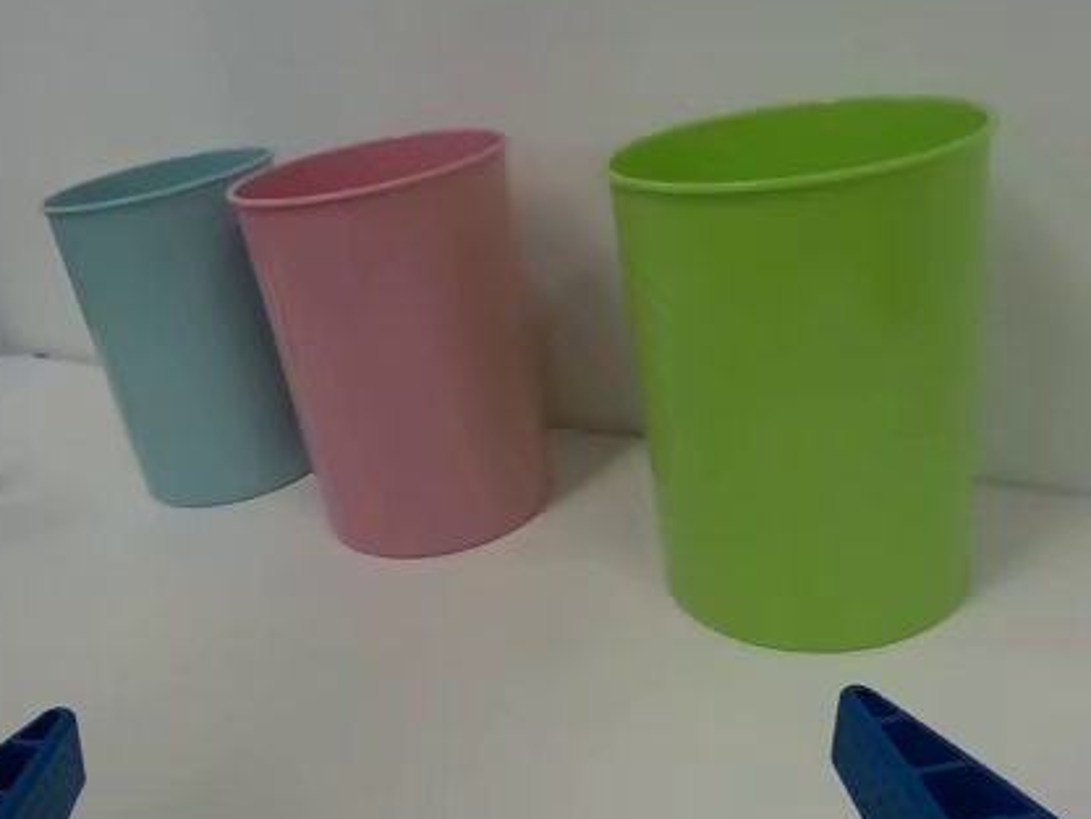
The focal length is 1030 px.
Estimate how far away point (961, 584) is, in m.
0.473
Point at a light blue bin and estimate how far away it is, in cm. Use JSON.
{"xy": [168, 291], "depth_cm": 65.2}
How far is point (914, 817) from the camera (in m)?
0.127
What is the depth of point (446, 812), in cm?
43.3
